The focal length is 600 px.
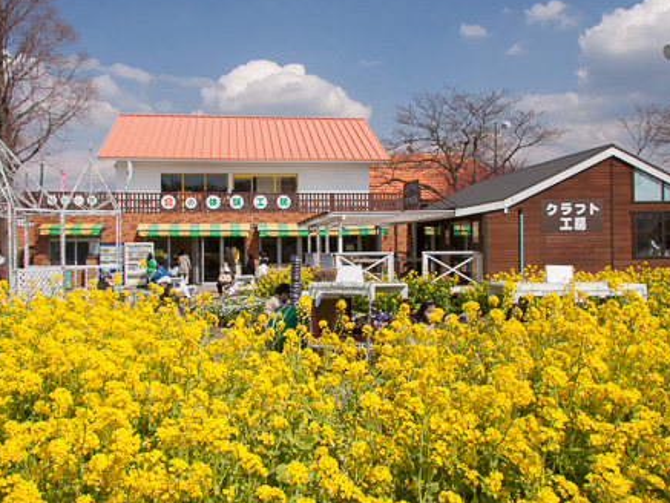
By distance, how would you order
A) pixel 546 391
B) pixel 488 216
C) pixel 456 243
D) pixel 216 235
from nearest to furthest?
pixel 546 391 < pixel 488 216 < pixel 456 243 < pixel 216 235

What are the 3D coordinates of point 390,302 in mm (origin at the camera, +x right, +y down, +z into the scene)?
(945, 877, 10263)

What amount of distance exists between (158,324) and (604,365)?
11.6ft

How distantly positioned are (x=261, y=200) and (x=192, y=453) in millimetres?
24971

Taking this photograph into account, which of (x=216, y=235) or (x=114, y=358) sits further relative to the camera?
(x=216, y=235)

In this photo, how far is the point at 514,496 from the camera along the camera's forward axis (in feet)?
9.13

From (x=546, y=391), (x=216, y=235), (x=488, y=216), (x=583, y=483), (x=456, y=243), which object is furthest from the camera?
(x=216, y=235)

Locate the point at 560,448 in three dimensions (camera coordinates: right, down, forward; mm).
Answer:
(1106, 966, 2971)

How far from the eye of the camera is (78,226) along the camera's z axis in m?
26.1

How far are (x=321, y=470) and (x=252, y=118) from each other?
31.9 meters

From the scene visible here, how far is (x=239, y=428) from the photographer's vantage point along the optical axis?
10.1 feet

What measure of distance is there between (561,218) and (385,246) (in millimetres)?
12387

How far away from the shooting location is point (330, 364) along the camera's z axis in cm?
401

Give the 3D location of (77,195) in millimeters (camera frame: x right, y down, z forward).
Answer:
(-11735, -2554, 26913)

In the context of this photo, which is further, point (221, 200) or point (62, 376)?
point (221, 200)

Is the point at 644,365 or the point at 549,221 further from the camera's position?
the point at 549,221

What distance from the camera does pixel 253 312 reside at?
38.0ft

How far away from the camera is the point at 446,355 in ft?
13.6

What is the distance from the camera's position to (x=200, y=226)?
86.2 ft

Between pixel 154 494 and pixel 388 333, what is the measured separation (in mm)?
2441

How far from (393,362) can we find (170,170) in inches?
1072

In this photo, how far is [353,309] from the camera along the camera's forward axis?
1041 cm

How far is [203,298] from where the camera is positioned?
627cm
